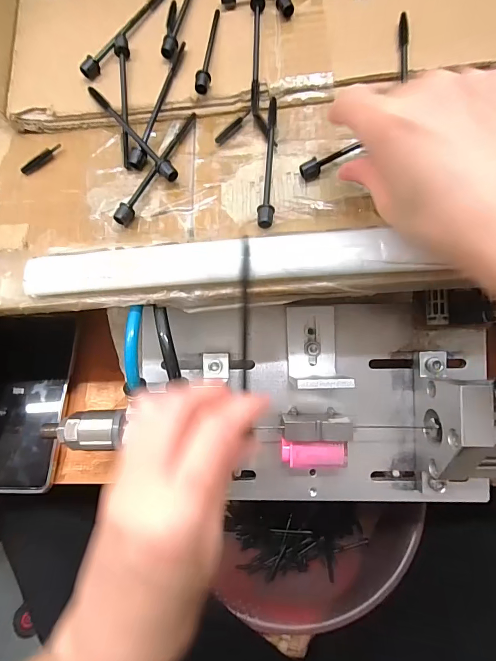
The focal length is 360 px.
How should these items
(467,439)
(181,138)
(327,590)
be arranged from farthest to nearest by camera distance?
(327,590)
(181,138)
(467,439)

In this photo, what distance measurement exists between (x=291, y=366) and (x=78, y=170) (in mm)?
217

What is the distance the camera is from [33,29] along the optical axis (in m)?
0.285

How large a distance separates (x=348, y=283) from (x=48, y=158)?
0.238 m

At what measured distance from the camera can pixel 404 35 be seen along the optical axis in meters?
0.252

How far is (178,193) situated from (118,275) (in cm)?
7.5

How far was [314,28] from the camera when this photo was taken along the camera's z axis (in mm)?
269

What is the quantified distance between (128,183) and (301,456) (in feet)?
0.770

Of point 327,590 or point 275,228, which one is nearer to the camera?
point 275,228

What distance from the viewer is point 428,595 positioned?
1.373ft

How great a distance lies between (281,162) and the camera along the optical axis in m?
0.252

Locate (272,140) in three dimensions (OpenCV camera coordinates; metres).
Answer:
(0.017, -0.127, 0.244)

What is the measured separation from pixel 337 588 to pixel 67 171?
0.557 metres

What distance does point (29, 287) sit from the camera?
0.745 feet

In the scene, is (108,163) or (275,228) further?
(108,163)

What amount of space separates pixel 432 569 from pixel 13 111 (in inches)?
24.32

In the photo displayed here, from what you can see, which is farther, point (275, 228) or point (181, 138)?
point (181, 138)

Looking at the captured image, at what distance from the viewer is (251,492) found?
0.941ft

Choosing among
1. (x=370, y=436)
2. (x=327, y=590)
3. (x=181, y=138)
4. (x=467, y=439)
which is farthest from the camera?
(x=327, y=590)

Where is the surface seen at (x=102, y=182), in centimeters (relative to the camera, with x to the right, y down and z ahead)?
(-10.4, -10.6, 26.0)

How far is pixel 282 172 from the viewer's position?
24.9 centimetres

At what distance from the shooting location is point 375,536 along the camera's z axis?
1.618 ft

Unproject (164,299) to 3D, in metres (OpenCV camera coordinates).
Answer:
(-0.052, -0.019, 0.226)
